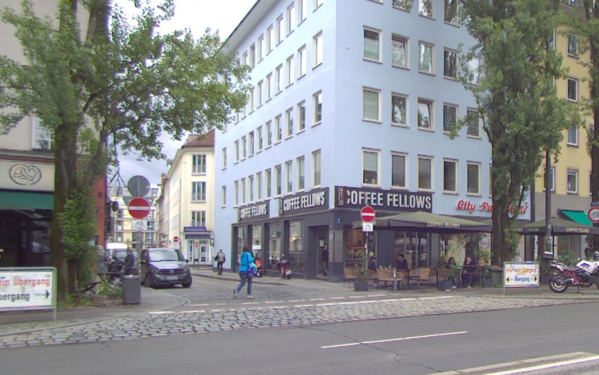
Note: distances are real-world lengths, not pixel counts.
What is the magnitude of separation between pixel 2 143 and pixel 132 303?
8.99 metres

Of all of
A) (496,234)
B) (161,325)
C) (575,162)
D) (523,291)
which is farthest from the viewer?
(575,162)

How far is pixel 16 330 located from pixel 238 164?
28673 mm

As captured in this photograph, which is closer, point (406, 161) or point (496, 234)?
point (496, 234)

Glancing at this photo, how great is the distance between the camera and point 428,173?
2706 cm

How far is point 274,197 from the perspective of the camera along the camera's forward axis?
103 ft

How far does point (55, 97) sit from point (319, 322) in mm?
7697

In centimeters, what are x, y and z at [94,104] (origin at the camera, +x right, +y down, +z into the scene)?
(-575, -221, 1577)

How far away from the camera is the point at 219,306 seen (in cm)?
1291

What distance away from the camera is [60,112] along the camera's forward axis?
1336 cm

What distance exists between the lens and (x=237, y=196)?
38.2m

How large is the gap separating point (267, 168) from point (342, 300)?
805 inches

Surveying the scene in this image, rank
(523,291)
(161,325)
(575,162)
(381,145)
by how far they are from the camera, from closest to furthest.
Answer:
(161,325)
(523,291)
(381,145)
(575,162)

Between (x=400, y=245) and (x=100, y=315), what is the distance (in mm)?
17482

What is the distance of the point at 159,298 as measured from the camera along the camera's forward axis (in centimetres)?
1538

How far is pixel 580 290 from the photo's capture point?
51.8 feet

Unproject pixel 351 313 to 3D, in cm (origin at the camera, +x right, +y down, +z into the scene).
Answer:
(124, 284, 1190)

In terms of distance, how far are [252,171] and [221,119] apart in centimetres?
2117

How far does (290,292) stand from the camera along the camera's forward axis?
17.3m

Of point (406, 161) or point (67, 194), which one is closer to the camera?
point (67, 194)

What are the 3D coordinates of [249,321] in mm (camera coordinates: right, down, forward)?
(-1032, 2704, 10742)

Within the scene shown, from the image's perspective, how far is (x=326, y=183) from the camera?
82.1 feet

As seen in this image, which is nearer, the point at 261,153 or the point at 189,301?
the point at 189,301
